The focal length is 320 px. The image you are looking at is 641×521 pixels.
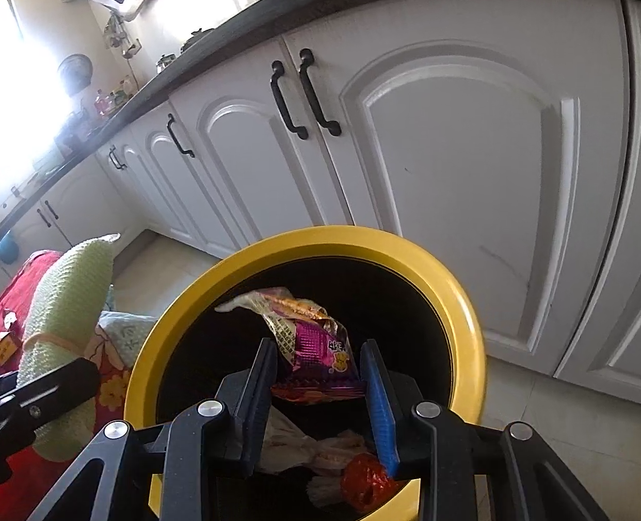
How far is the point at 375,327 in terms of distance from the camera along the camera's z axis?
29.4 centimetres

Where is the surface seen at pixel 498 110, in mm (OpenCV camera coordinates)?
(176, -150, 252)

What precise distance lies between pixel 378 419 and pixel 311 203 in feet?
1.67

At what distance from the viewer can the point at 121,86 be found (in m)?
1.60

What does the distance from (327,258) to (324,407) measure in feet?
0.61

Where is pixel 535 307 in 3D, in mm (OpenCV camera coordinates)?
(316, 66, 383)

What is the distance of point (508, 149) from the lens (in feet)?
0.90

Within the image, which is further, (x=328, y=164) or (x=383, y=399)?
(x=328, y=164)

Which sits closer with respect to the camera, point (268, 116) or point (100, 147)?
point (268, 116)

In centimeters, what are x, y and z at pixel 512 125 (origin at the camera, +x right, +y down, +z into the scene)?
(19.0, -13.6, 25.3)

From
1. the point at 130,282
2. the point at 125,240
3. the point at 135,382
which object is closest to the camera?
the point at 135,382

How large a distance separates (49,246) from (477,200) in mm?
1901

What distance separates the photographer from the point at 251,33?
0.34m

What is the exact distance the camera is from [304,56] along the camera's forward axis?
33.6 centimetres

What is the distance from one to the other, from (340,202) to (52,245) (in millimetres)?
1679

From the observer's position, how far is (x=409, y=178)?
0.39 meters

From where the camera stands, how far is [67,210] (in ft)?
4.32

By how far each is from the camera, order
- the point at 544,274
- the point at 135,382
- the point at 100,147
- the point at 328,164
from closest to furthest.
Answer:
the point at 135,382
the point at 544,274
the point at 328,164
the point at 100,147

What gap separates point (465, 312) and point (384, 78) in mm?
269

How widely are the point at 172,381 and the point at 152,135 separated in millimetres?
791

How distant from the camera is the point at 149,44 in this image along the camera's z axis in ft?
4.32

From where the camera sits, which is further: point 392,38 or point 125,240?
point 125,240

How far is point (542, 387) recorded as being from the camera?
0.50 metres
